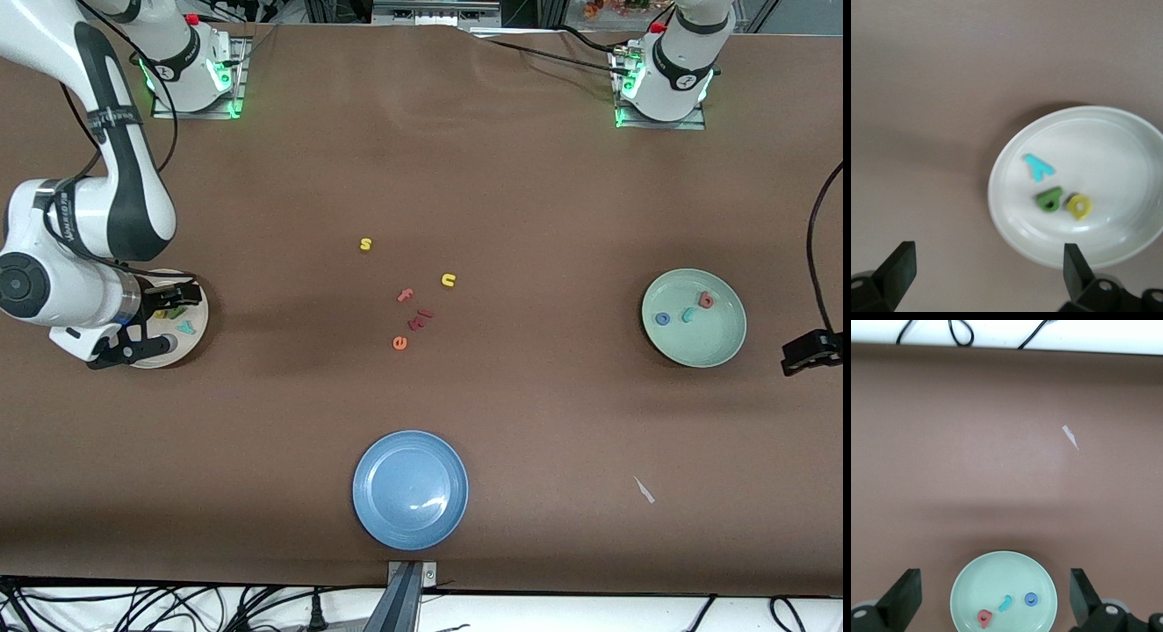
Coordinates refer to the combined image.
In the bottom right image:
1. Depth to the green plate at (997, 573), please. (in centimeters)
That's 48.0 centimeters.
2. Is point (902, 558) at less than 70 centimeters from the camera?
yes
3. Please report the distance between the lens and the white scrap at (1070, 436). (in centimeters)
The depth is 48.2 centimeters.
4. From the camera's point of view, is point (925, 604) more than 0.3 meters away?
yes
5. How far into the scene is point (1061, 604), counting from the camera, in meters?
Point (1061, 604) sits about 0.485 meters away.
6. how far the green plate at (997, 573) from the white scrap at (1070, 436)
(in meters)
Looks like 0.297 meters.
